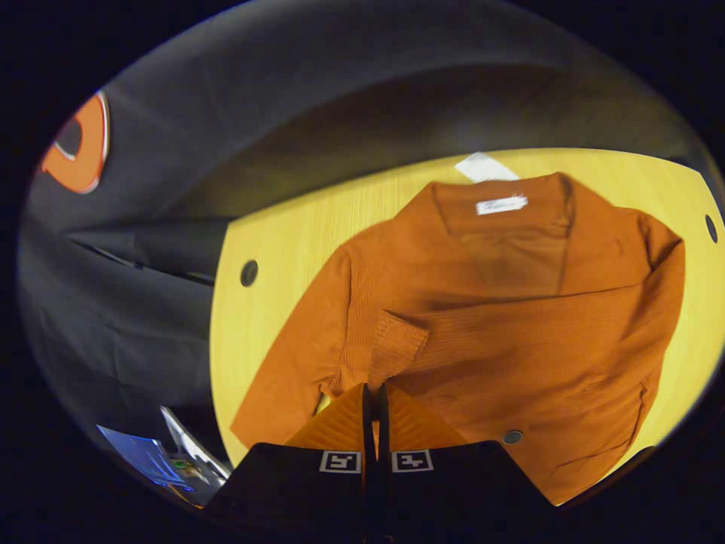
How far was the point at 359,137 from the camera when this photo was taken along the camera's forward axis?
0.755 ft

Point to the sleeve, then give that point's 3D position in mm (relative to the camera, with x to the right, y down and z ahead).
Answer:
[495, 340], at (125, 73, 195)

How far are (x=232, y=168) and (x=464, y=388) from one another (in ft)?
1.270

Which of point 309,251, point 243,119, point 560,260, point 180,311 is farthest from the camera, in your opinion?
point 180,311

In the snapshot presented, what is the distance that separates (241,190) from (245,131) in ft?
0.546

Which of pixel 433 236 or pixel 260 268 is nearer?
pixel 433 236

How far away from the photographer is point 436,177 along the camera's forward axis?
29.3 centimetres

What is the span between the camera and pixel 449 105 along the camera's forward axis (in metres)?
0.167

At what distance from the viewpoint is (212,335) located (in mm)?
457

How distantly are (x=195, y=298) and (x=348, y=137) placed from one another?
2.116 feet

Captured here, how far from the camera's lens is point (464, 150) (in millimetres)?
266

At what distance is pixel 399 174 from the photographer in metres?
0.321

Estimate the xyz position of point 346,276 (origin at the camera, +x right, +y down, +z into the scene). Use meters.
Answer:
(-0.020, 0.006, 0.303)

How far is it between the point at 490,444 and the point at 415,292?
0.672 feet

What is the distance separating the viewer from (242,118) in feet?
0.529

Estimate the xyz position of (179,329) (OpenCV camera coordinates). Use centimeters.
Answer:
(-59.2, 20.3, 59.4)

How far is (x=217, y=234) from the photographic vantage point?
0.520 metres

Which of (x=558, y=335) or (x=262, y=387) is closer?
(x=558, y=335)
